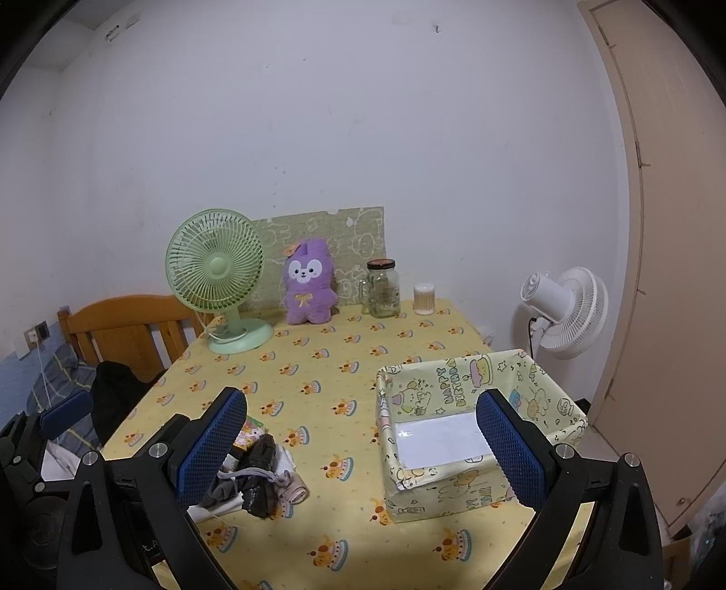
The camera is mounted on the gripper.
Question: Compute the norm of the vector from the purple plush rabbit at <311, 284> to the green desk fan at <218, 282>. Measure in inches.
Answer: Approximately 10.0 inches

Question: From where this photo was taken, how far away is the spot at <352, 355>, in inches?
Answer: Approximately 21.9 inches

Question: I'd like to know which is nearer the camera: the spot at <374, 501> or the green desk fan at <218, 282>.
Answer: The spot at <374, 501>

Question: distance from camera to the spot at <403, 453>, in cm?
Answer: Approximately 30.3 centimetres

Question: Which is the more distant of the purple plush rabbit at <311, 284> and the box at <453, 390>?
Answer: The purple plush rabbit

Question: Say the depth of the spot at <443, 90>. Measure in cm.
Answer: Approximately 60.9 centimetres

